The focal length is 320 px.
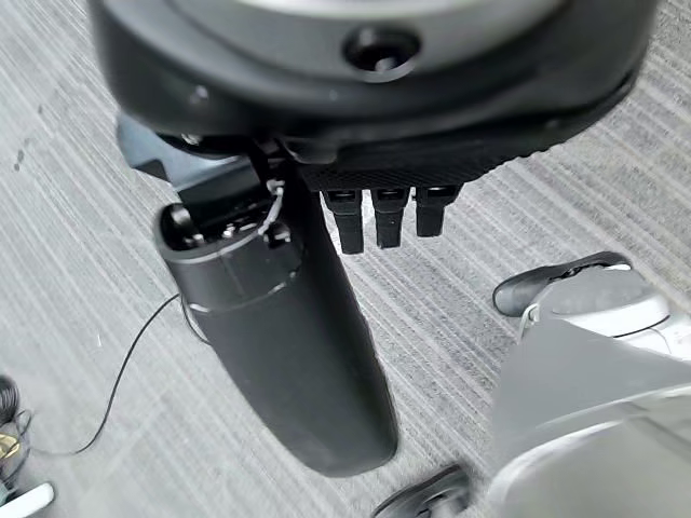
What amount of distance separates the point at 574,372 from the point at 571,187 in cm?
44.3

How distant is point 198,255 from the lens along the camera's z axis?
0.214 feet

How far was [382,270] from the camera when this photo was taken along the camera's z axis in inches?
25.01

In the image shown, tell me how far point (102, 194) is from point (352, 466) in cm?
98.7

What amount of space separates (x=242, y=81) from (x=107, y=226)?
0.98 metres

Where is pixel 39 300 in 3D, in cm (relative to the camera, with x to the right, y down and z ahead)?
(-87.1, 8.6, 92.4)

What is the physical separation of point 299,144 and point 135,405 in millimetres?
1000

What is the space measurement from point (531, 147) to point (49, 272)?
3.951 feet

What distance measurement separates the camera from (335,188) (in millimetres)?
81

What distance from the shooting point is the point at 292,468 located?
70.3 cm

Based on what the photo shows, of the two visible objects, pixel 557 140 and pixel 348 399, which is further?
pixel 348 399

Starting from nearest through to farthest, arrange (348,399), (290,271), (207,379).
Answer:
(290,271) → (348,399) → (207,379)

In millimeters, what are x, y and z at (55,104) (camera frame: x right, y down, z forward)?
(-784, -447, 873)

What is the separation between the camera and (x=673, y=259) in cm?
51.8

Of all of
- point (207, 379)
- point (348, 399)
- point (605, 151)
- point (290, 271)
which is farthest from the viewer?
point (207, 379)

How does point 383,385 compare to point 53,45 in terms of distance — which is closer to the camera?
point 383,385

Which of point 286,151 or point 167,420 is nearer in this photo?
point 286,151

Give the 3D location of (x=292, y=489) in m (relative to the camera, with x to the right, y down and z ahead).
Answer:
(-0.117, 0.472, 0.706)

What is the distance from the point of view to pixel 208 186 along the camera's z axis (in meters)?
0.06

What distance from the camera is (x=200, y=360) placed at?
759 millimetres

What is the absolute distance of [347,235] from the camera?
15.0cm

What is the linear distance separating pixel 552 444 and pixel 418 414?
1.534 feet

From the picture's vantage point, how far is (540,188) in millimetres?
558
